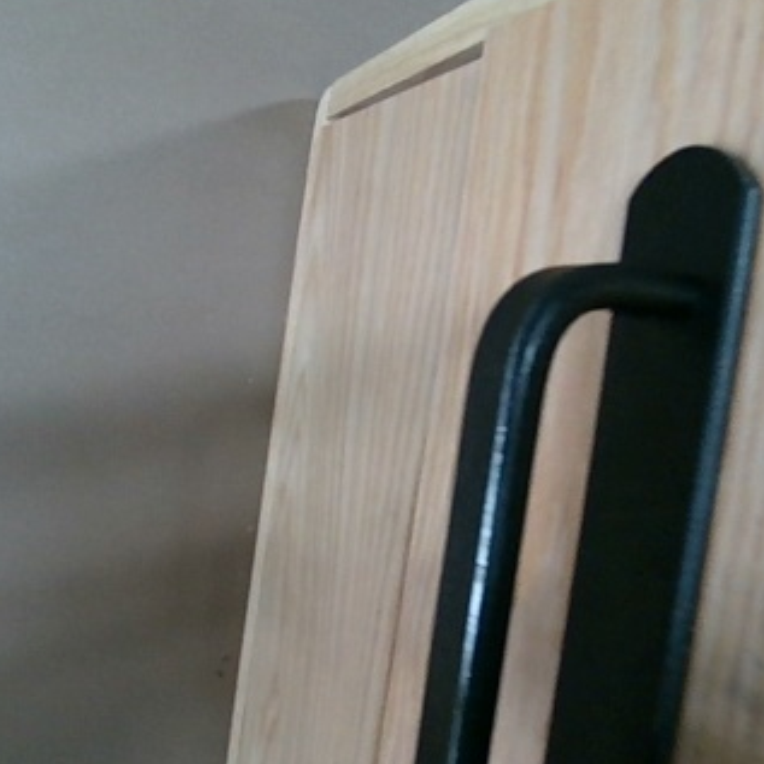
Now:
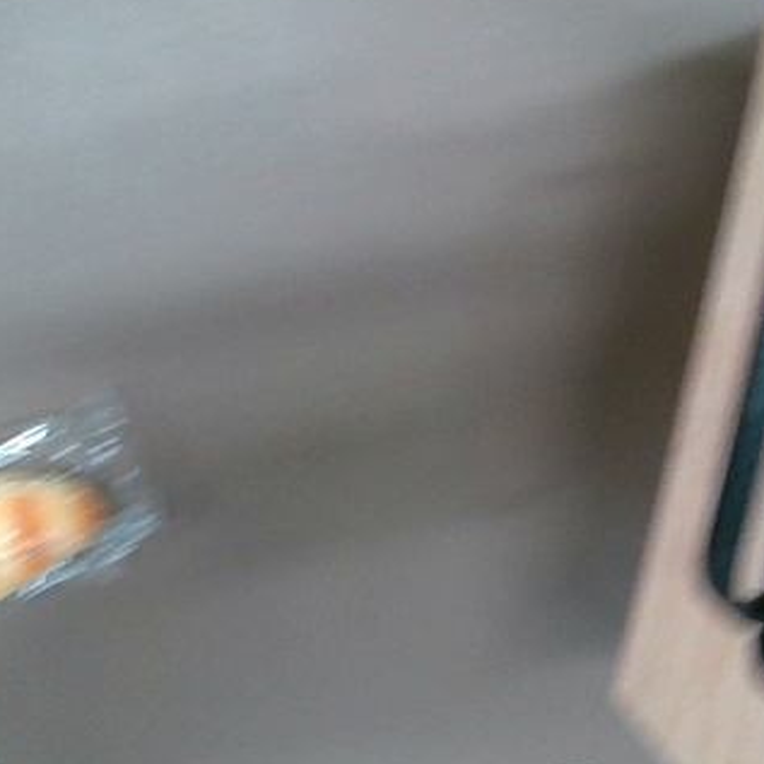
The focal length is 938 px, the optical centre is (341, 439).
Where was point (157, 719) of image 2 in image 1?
out of view
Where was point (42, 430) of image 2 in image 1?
out of view
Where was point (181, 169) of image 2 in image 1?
out of view
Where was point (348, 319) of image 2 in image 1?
out of view
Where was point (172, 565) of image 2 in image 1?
out of view
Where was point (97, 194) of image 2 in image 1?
out of view
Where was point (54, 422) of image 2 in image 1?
out of view
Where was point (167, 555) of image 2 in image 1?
out of view
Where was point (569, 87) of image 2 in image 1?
out of view
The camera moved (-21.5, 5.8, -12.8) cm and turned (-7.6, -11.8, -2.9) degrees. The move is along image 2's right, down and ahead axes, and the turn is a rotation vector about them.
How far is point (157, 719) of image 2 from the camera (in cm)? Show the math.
Match in image 1: out of view, so can't triangulate
Estimated depth ≈ 55.0 cm
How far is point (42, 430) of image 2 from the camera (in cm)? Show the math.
Match in image 1: out of view, so can't triangulate
Estimated depth ≈ 48.7 cm
